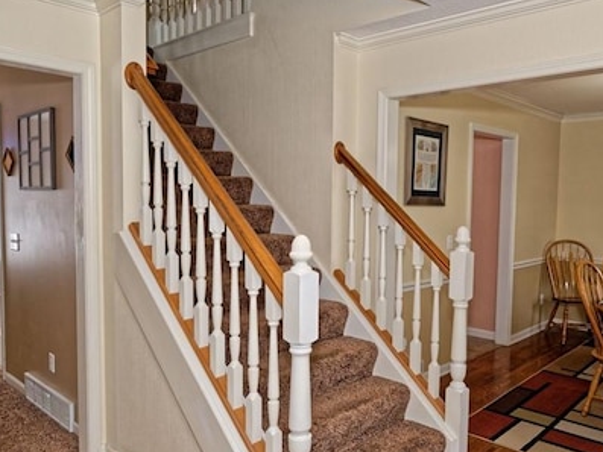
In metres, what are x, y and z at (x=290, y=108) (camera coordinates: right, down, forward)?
(-0.06, -0.72, 3.30)

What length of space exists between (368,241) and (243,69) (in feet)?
4.84

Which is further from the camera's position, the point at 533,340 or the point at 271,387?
the point at 533,340

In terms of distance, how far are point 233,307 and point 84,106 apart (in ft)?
4.52

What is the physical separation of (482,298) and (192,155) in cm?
376

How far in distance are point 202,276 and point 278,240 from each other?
0.96m

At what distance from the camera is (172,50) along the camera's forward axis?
429 cm

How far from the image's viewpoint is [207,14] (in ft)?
12.7

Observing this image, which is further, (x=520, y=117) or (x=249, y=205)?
(x=520, y=117)

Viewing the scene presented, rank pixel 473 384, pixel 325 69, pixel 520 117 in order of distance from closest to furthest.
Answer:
1. pixel 325 69
2. pixel 473 384
3. pixel 520 117

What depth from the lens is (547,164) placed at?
5.45 metres

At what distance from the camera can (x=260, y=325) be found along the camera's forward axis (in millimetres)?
2839

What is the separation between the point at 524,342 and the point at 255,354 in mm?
3892

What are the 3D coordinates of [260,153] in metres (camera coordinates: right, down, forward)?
(-0.26, -0.47, 3.56)

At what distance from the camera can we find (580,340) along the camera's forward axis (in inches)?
200

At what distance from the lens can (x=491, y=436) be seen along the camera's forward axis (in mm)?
3099

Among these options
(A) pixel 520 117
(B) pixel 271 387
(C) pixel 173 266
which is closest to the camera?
(B) pixel 271 387

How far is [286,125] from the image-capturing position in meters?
3.34

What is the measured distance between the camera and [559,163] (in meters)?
5.67

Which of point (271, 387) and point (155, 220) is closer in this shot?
point (271, 387)

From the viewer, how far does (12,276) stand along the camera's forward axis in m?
3.95

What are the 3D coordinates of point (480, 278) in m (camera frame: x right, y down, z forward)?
(1.79, 0.52, 5.17)

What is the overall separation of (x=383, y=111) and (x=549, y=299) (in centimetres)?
370
